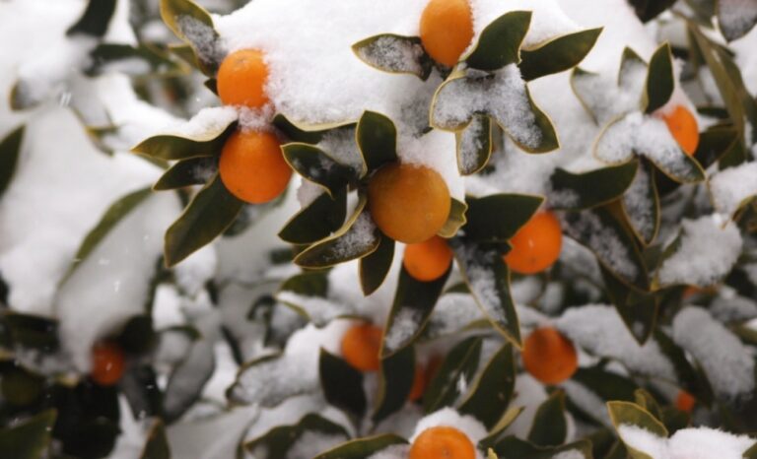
Input: The ripe orange fruit near (408,202) is how far from the camera?
Output: 39.3 centimetres.
Input: How far from the camera would you say the dark green leaf near (201,221) is?
Output: 43.8 centimetres.
Input: camera to point (731,21) longer than camera to point (433,66)?
Output: Yes.
Input: How far off is the green leaf near (186,144) from whoever took this picture?
Output: 40.6 centimetres.
Input: Which has the larger depth value, point (657,370) or the snow-covered leaf near (490,286)?
Output: Point (657,370).
Input: Depth reading at point (631,259)?
Output: 49.0 centimetres.
Input: If I drew a straight line from point (631,259) to the snow-covered leaf near (490,286), how long would it be?
Output: 6.8 centimetres.
